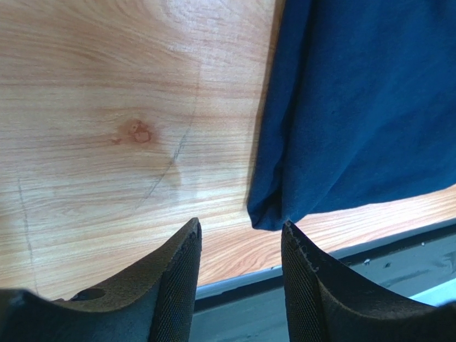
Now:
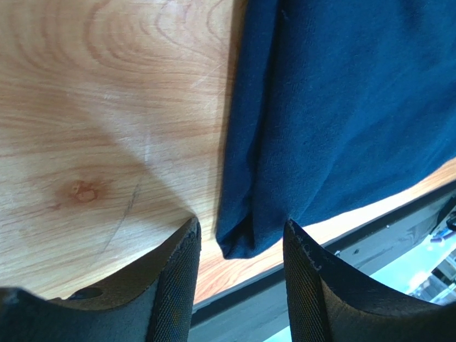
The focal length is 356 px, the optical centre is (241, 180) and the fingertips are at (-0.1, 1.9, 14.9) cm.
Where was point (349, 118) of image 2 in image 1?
[376, 95]
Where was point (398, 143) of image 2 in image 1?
[429, 137]
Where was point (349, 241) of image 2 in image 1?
[380, 252]
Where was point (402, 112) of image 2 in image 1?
[433, 106]
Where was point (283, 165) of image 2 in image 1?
[312, 132]
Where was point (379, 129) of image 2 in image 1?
[409, 120]
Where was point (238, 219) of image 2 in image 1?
[268, 190]
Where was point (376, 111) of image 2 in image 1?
[407, 100]
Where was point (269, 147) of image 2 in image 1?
[301, 112]
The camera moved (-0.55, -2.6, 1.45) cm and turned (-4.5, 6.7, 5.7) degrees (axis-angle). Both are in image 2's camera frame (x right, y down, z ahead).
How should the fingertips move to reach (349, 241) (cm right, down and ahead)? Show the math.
Same point in image 1: (380, 252)
Lens distortion: small
Without the rotation = (380, 252) rotated by (4.5, -6.7, -5.7) degrees = (337, 210)
Disparity in y = 210 − 241 = -31 px
Pixels from centre = 210 − 180 = 30 px
Depth = (focal length × move down − pixels from centre × move ahead) / disparity = (356 × (-2.6) − 30 × 1.45) / (-31) = (-925.6 − 43.5) / (-31) = -969.1 / (-31) = 31.3 cm
Right of the camera = (x − centre x) × depth / focal length = (349 − 241) × 31.3 / 356 = 9.5 cm
Down from the camera = (y − centre y) × depth / focal length = (241 − 180) × 31.3 / 356 = 5.4 cm
From the fingertips = (right, down, depth) − fingertips = (9.5, 5.4, 31.3) − (-0.1, 1.9, 14.9) = (9.6, 3.5, 16.4) cm
Between the fingers? no
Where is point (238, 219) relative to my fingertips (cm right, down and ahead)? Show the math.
Same point in image 1: (268, 190)
Lens distortion: small
Without the rotation = (268, 190) rotated by (4.5, -6.7, -5.7) degrees = (226, 161)
Disparity in y = 161 − 219 = -58 px
Pixels from centre = 161 − 180 = -19 px
Depth = (focal length × move down − pixels from centre × move ahead) / disparity = (356 × (-2.6) − (-19) × 1.45) / (-58) = (-925.6 − (-27.55)) / (-58) = -898.05 / (-58) = 15.5 cm
Right of the camera = (x − centre x) × depth / focal length = (238 − 241) × 15.5 / 356 = -0.1 cm
Down from the camera = (y − centre y) × depth / focal length = (219 − 180) × 15.5 / 356 = 1.7 cm
From the fingertips = (right, down, depth) − fingertips = (-0.1, 1.7, 15.5) − (-0.1, 1.9, 14.9) = (0.0, -0.2, 0.6) cm
Between the fingers? maybe
